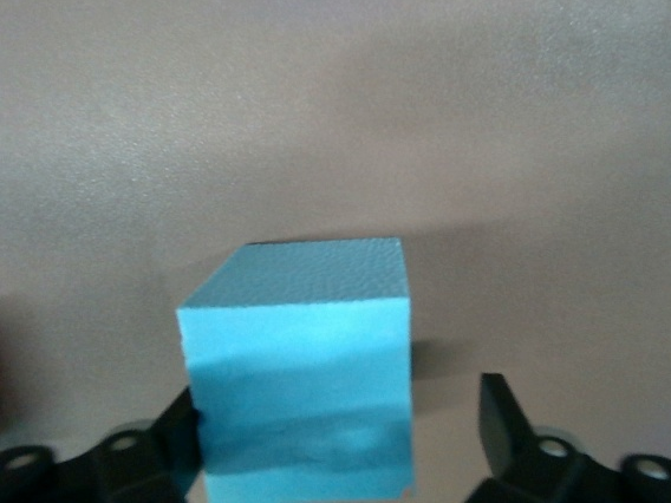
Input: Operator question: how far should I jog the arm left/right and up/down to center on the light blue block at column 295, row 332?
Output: 0.4 in to the left and 1.5 in up
